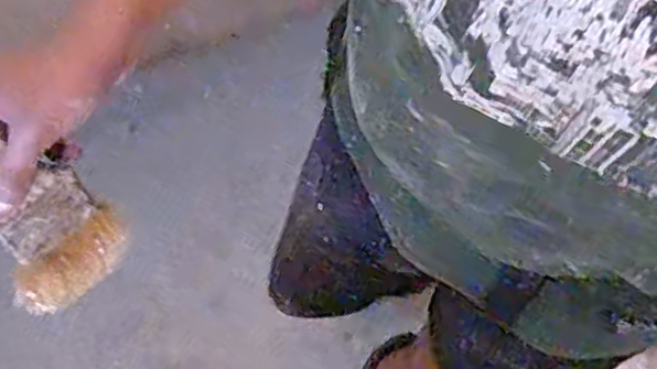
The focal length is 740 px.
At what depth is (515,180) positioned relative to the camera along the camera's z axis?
0.362 meters

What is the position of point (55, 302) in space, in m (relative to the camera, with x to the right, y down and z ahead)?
(-0.182, 0.079, 0.476)

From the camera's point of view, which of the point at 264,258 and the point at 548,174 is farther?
the point at 264,258

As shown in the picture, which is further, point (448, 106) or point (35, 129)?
point (35, 129)

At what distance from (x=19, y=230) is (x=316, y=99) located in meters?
1.056

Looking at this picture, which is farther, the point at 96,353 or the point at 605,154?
the point at 96,353

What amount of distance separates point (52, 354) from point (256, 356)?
392 mm

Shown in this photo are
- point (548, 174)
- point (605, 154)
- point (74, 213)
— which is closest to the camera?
point (605, 154)

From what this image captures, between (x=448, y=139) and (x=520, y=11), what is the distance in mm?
96

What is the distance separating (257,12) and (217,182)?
338 millimetres

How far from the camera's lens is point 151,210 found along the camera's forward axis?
139.2 cm

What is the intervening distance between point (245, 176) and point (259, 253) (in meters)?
0.156

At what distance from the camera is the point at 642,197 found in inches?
12.39

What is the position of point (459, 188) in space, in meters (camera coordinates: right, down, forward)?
(0.068, 0.002, 0.396)

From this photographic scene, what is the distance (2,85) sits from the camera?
1.411ft

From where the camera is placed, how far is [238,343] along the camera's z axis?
1376mm

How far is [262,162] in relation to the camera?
1457mm

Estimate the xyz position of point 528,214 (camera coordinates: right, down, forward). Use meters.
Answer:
(0.100, 0.015, 0.381)

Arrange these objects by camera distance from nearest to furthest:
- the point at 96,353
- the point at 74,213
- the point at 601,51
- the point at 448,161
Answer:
the point at 601,51
the point at 448,161
the point at 74,213
the point at 96,353

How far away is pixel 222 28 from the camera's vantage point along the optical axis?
1.398 metres

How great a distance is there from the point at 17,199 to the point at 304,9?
1.079 meters

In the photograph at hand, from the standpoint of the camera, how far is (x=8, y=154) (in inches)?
16.64

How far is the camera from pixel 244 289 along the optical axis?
1.407 metres
